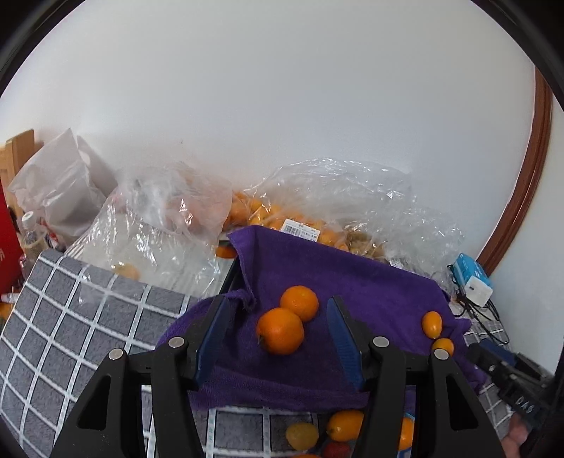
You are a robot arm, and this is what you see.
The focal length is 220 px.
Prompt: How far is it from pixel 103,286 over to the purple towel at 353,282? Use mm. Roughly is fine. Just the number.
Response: 319

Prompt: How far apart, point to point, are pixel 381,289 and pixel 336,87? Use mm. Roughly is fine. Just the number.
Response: 345

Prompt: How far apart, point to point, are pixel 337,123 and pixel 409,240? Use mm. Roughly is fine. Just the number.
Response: 260

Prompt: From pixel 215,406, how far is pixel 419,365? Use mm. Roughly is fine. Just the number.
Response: 145

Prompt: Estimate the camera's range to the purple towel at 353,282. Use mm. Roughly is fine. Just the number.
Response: 299

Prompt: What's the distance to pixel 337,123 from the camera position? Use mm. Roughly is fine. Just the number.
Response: 331

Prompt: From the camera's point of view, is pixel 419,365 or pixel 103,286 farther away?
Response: pixel 103,286

